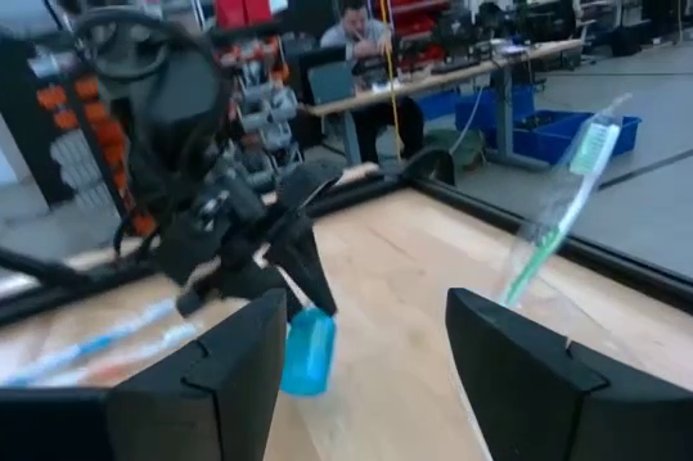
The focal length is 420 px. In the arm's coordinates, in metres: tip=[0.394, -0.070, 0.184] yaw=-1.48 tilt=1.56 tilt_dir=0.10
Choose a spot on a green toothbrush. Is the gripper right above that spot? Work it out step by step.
Green toothbrush: at (548, 243)
Spot straight below the gripper: below the image
Gap right in the image ~ 0.111 m
Gap up in the image ~ 0.142 m
Image right, in the arm's axes = (cos(yaw), sin(yaw)) = (cos(-1.48), sin(-1.48)) = (0.091, -0.996)
Image up, in the arm's axes = (-sin(yaw), cos(yaw)) = (0.996, 0.091)
Move = gap right * image right + gap up * image up = 0.111 * (0.091, -0.996) + 0.142 * (0.996, 0.091) = (0.152, -0.098) m
Goal = tip + move = (0.394, -0.070) + (0.152, -0.098) = (0.546, -0.168) m
Length of the move = sqrt(0.152**2 + (-0.098)**2) = 0.181 m
Lined up (within 0.02 m)? 0.181 >= 0.02, so no
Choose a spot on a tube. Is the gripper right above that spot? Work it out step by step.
Tube: at (307, 349)
Spot straight below the gripper: below the image
Gap right in the image ~ -0.054 m
Gap up in the image ~ 0.145 m
Image right, in the arm's axes = (cos(yaw), sin(yaw)) = (cos(-1.48), sin(-1.48)) = (0.091, -0.996)
Image up, in the arm's axes = (-sin(yaw), cos(yaw)) = (0.996, 0.091)
Move = gap right * image right + gap up * image up = -0.054 * (0.091, -0.996) + 0.145 * (0.996, 0.091) = (0.140, 0.067) m
Goal = tip + move = (0.394, -0.070) + (0.140, 0.067) = (0.534, -0.003) m
Length of the move = sqrt(0.140**2 + 0.067**2) = 0.155 m
Lined up (within 0.02 m)? 0.155 >= 0.02, so no
